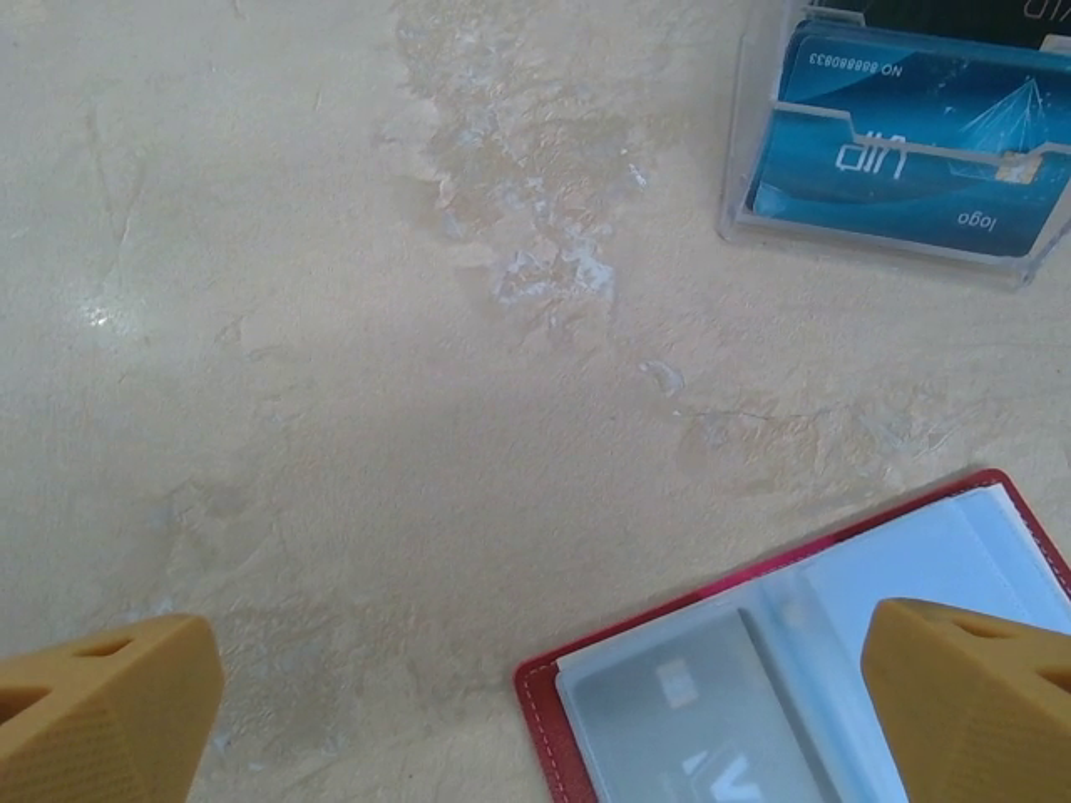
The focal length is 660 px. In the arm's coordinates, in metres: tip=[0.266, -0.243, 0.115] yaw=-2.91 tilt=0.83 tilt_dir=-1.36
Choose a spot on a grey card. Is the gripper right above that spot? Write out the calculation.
Grey card: pixel (686, 705)
Spot straight below the gripper: (525, 643)
Gap right in the image ≈ 0.043 m
Gap up in the image ≈ -0.015 m
Image right, in the arm's axes = (cos(yaw), sin(yaw)) = (cos(-2.91), sin(-2.91)) = (-0.973, -0.230)
Image up, in the arm's axes = (-sin(yaw), cos(yaw)) = (0.230, -0.973)
Move = gap right · image right + gap up · image up = 0.043 · (-0.973, -0.230) + (-0.015) · (0.230, -0.973) = (-0.045, 0.005) m
New position = tip + move = (0.266, -0.243) + (-0.045, 0.005) = (0.221, -0.238) m
Length of the move = √((-0.045)² + 0.005²) = 0.045 m
Lined up (within 0.02 m)? 0.045 ≥ 0.02, so no
